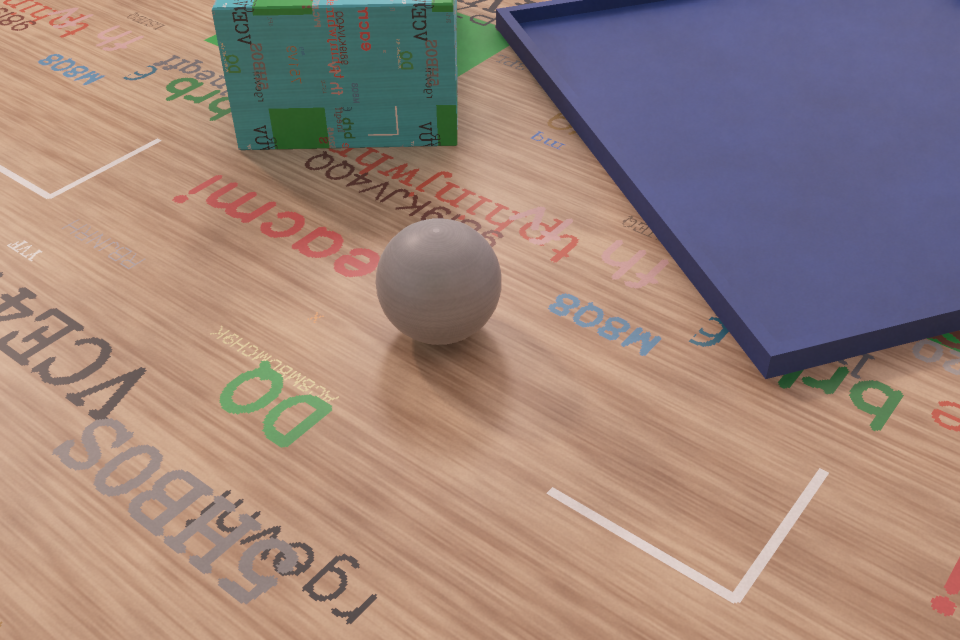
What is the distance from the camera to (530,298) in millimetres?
374

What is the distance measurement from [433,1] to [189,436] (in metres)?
0.200

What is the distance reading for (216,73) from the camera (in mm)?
507

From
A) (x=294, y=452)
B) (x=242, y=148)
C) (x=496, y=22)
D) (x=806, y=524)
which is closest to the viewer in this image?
(x=806, y=524)

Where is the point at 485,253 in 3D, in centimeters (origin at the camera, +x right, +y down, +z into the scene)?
(0.2, -2.2, 33.6)

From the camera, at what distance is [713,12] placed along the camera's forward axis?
0.546 metres

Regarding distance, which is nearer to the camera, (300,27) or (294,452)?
(294,452)

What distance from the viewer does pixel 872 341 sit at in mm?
346

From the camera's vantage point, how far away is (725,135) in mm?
452

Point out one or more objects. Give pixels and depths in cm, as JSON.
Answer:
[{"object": "ball", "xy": [438, 281], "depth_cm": 32.6}]

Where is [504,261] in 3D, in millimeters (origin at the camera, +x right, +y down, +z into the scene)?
(9, -22, 390)

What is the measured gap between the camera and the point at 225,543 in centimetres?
29.3

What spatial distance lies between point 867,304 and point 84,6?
0.445 meters

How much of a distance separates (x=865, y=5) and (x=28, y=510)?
1.568 feet

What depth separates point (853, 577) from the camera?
0.925ft

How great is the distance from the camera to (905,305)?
36.4 cm

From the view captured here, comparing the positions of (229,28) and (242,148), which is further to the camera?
(242,148)

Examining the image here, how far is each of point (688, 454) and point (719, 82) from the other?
23.6 cm
